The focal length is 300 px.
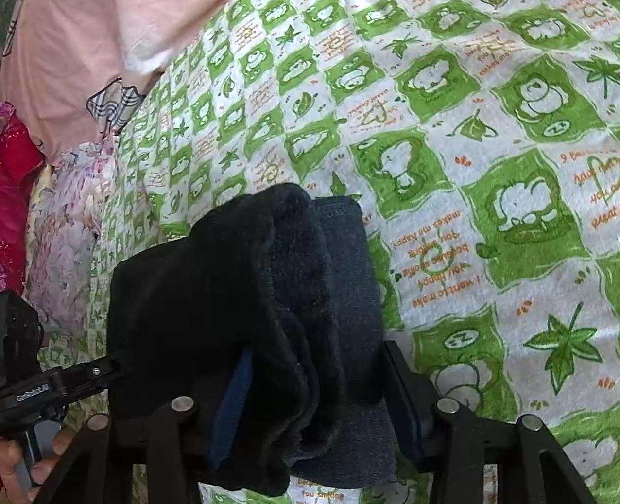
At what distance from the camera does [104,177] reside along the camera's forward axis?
48.1 centimetres

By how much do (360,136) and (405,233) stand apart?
2.35 inches

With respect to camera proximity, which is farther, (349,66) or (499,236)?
(349,66)

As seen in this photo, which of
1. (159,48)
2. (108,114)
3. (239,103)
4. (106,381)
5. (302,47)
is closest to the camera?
(106,381)

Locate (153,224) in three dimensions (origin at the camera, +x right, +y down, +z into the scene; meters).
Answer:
(-0.180, -0.034, 0.311)

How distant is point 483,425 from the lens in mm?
63

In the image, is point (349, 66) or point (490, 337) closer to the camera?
point (490, 337)

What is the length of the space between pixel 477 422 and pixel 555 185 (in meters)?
0.09

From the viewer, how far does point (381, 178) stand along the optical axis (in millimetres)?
136

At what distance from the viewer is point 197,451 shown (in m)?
0.06

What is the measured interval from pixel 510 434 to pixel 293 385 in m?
0.07

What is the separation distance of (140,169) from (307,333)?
336 millimetres

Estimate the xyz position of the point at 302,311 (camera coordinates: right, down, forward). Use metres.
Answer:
(-0.003, 0.021, 0.106)

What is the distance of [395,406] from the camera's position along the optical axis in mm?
85

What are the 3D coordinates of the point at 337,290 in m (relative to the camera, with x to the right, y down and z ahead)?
(0.011, 0.015, 0.113)

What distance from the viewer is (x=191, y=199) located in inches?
10.26

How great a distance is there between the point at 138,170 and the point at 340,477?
0.45 metres

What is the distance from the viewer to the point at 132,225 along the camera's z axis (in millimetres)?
355

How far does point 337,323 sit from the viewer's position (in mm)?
108

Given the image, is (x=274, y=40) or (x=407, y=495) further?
(x=274, y=40)

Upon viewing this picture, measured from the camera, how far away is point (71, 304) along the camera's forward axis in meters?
0.44

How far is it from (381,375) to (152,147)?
0.39m

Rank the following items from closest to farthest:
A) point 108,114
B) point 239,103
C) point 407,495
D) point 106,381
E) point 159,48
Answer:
1. point 407,495
2. point 106,381
3. point 239,103
4. point 159,48
5. point 108,114
